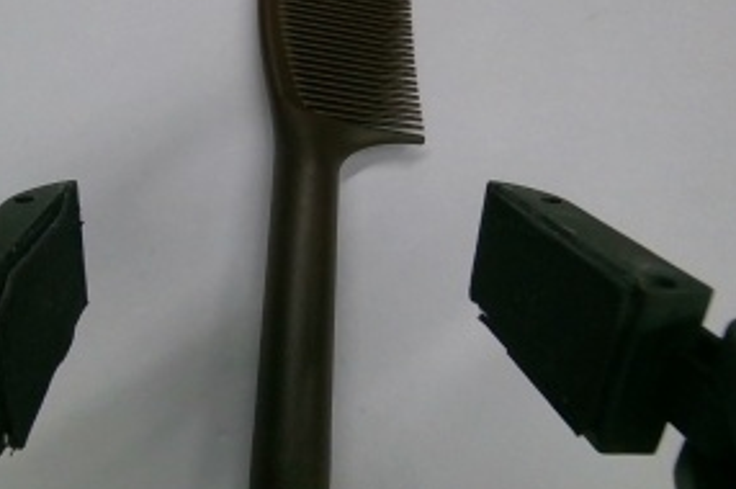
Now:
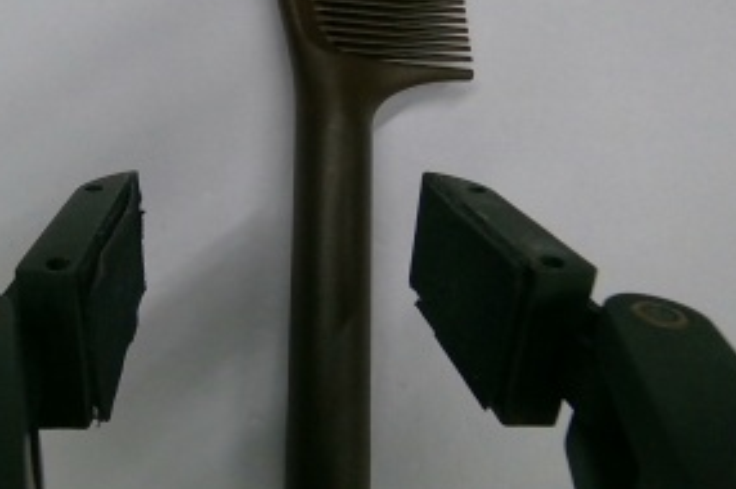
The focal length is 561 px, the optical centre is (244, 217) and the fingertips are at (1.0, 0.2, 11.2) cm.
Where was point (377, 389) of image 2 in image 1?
[338, 412]
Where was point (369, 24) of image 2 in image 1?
[338, 94]
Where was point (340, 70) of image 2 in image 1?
[314, 125]
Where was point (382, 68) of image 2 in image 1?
[349, 127]
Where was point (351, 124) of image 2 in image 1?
[322, 169]
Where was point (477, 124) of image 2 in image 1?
[428, 184]
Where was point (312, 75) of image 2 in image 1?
[290, 127]
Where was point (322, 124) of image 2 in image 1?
[298, 167]
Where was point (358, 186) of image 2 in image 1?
[325, 222]
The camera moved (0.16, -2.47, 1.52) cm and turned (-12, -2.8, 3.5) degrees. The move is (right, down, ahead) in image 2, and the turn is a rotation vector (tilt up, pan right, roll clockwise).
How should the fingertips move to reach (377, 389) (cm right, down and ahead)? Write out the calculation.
Match in image 1: (338, 412)
Lens distortion: small
Corrected for the turn = (338, 412) rotated by (12, 2.8, -3.5) degrees = (369, 282)
Disparity in y = 282 - 389 = -107 px
Pixels from centre = 282 - 217 = 65 px
Depth = (focal length * move down - pixels from centre * move ahead) / disparity = (561 * (-2.47) - 65 * 1.52) / (-107) = (-1385.67 - 98.8) / (-107) = -1484.47 / (-107) = 13.9 cm
Right of the camera = (x - centre x) * depth / focal length = (377 - 244) * 13.9 / 561 = 3.3 cm
Down from the camera = (y - centre y) * depth / focal length = (389 - 217) * 13.9 / 561 = 4.3 cm
From the fingertips = (right, down, depth) - fingertips = (3.3, 4.3, 13.9) - (1.0, 0.2, 11.2) = (2.3, 4.1, 2.7) cm
Is that point where the fingertips would close? no
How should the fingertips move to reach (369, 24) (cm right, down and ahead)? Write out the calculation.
Match in image 1: (338, 94)
Lens distortion: small
Corrected for the turn = (338, 94) rotated by (12, 2.8, -3.5) degrees = (362, -46)
Disparity in y = -46 - 24 = -70 px
Pixels from centre = -46 - 217 = -263 px
Depth = (focal length * move down - pixels from centre * move ahead) / disparity = (561 * (-2.47) - (-263) * 1.52) / (-70) = (-1385.67 - (-399.76)) / (-70) = -985.91 / (-70) = 14.1 cm
Right of the camera = (x - centre x) * depth / focal length = (369 - 244) * 14.1 / 561 = 3.1 cm
Down from the camera = (y - centre y) * depth / focal length = (24 - 217) * 14.1 / 561 = -4.9 cm
From the fingertips = (right, down, depth) - fingertips = (3.1, -4.9, 14.1) - (1.0, 0.2, 11.2) = (2.1, -5.1, 2.9) cm
Is that point where the fingertips would close? no
